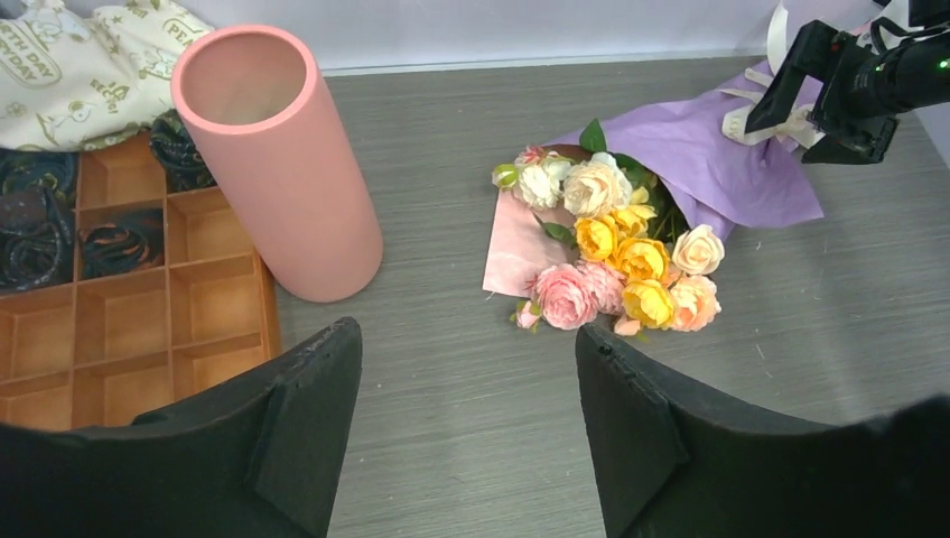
distance, fingertips to the flowers (m): 0.379
left or right from the gripper to the vase: left
the orange compartment tray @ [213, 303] lateral offset from the fingertips (m): 0.273 left
